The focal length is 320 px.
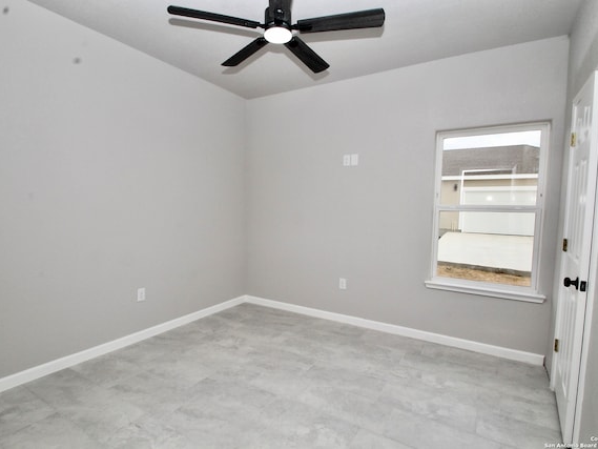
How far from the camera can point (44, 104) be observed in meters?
2.35

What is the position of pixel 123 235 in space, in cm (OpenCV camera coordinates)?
(-162, 10, 290)

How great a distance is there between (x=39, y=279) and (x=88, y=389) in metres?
0.90

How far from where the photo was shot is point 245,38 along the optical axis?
8.84 feet

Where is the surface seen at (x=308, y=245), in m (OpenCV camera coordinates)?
(0.12, 0.26, 3.83)

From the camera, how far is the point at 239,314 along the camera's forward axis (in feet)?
12.6

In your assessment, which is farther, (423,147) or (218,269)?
(218,269)

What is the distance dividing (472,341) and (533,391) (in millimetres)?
672

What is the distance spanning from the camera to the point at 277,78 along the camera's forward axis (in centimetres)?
347

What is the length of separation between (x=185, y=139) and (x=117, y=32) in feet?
3.58

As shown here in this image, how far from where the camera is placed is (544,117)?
102 inches

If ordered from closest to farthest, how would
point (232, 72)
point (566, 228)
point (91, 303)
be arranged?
point (566, 228), point (91, 303), point (232, 72)

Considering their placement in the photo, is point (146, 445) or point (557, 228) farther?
point (557, 228)

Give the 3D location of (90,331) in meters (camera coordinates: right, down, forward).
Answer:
(-1.79, 0.92, 2.70)

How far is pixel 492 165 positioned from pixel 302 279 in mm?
2351

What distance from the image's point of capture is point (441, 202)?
3121mm

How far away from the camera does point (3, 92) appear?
2.14m

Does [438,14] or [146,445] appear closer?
[146,445]

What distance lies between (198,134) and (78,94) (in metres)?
1.22

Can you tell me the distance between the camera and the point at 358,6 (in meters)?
2.24

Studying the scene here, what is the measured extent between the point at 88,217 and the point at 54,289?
24.3 inches

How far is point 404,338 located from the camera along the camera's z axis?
321cm

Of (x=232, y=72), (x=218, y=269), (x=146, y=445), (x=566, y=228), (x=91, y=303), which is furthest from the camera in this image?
(x=218, y=269)
